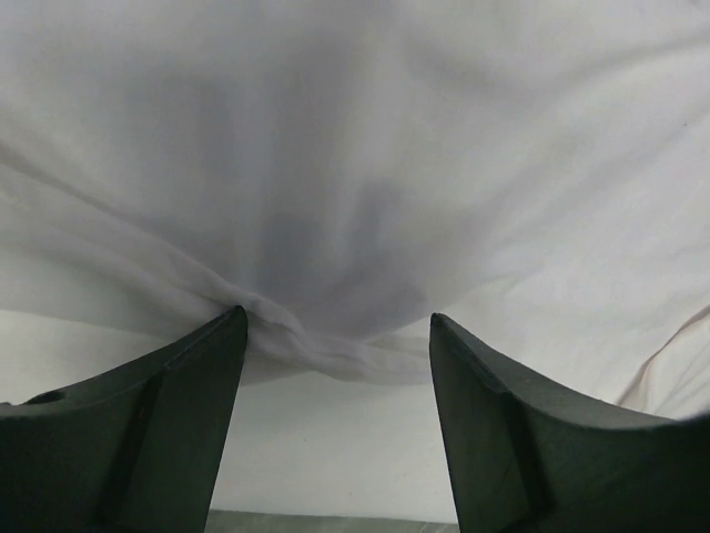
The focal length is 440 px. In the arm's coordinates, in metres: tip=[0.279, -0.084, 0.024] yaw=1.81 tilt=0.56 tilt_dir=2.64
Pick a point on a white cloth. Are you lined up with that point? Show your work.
White cloth: pixel (346, 169)
Going straight down, the gripper lands at: (320, 297)
Offset right in the picture ~ 0.010 m
Offset up in the picture ~ 0.048 m
Picture right, in the arm's axes = (cos(yaw), sin(yaw)) = (cos(1.81), sin(1.81)) = (-0.237, 0.972)
Picture up, in the arm's axes = (-sin(yaw), cos(yaw)) = (-0.972, -0.237)
Move = offset right * picture right + offset up * picture up = 0.010 * (-0.237, 0.972) + 0.048 * (-0.972, -0.237) = (-0.049, -0.002) m
Goal = tip + move = (0.279, -0.084) + (-0.049, -0.002) = (0.230, -0.086) m
Length of the move = sqrt((-0.049)**2 + (-0.002)**2) = 0.049 m
Lined up (within 0.02 m)? 0.049 >= 0.02, so no
